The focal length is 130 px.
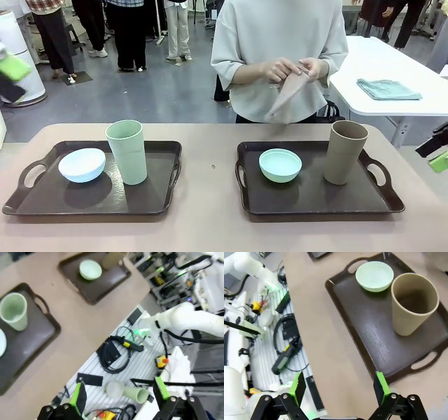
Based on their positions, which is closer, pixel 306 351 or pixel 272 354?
pixel 306 351

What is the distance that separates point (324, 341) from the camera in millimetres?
391

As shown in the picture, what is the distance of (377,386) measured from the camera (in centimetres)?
11.7

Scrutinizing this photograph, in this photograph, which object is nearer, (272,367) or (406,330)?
(406,330)

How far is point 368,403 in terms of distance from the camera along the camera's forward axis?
0.988 feet

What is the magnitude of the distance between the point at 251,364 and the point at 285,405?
31.86 inches

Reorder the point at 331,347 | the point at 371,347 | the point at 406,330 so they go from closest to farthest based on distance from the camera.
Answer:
the point at 406,330, the point at 371,347, the point at 331,347

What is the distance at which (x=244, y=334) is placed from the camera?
59.1cm

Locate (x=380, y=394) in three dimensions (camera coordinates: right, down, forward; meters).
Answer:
(0.040, 0.050, 0.104)

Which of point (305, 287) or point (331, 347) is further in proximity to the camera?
point (305, 287)

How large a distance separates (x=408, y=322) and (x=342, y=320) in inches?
8.59

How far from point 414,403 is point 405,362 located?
247 mm

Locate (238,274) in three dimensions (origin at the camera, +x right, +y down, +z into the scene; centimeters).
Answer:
(-309.9, -205.6, 271.0)

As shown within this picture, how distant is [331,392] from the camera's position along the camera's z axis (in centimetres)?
34.3

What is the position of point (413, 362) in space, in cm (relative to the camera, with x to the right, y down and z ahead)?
(19.8, 5.7, 28.6)

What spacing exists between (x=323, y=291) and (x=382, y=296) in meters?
0.211

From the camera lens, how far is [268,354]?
2.135ft

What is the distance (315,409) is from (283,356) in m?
0.281

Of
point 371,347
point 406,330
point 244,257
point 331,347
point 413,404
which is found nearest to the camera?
point 413,404

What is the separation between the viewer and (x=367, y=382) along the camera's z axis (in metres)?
0.317

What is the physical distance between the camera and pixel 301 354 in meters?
0.577

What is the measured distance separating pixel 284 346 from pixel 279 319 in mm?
183

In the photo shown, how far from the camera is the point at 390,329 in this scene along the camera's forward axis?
327 mm
